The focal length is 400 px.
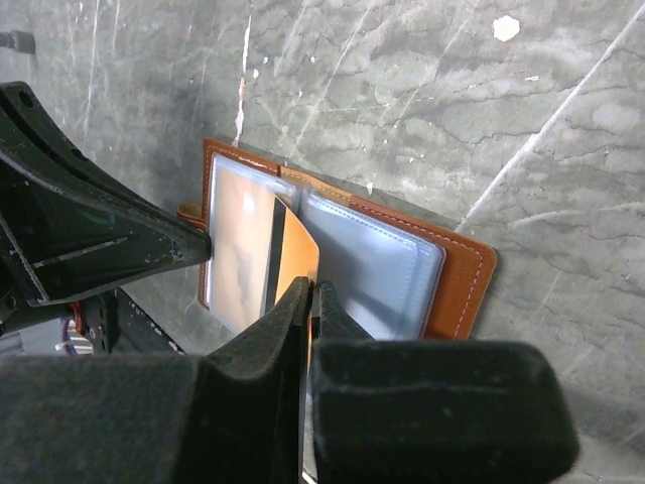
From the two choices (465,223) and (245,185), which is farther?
(245,185)

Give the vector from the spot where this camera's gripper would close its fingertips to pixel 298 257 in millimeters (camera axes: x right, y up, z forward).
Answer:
(-10, 9, 22)

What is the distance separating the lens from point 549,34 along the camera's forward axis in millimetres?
109

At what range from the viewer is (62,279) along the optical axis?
0.20m

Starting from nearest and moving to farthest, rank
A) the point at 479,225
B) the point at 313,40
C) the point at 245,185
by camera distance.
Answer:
the point at 479,225 → the point at 313,40 → the point at 245,185

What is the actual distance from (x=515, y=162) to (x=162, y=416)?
0.393 feet

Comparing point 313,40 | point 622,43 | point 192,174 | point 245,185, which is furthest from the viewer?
point 192,174

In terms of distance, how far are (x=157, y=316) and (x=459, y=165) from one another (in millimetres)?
258

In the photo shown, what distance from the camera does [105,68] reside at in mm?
280

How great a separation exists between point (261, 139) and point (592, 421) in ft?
0.56

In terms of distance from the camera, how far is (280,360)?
0.248 ft

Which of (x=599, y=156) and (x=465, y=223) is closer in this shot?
(x=599, y=156)

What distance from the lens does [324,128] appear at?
0.17 metres

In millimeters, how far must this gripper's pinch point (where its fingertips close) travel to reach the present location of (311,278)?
16

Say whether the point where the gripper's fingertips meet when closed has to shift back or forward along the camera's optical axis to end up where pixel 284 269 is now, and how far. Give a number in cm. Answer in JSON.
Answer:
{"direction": "forward", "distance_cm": 3.0}

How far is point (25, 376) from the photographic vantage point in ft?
0.11

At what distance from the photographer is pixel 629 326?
0.359 ft

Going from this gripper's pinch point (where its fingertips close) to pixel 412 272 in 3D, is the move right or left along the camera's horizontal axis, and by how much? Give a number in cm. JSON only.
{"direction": "right", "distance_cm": 3.2}

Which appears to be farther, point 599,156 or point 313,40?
point 313,40

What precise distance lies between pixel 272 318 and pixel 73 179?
14.2 centimetres

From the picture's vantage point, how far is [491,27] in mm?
118

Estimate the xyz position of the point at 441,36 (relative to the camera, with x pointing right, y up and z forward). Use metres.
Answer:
(0.036, 0.066, 0.127)

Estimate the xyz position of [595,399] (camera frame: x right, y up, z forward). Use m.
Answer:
(0.080, -0.048, 0.118)

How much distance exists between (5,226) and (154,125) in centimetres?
10.8

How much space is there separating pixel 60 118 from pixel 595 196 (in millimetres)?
412

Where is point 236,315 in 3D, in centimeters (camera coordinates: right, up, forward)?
(-5.1, -4.2, 21.7)

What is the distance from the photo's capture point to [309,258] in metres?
0.17
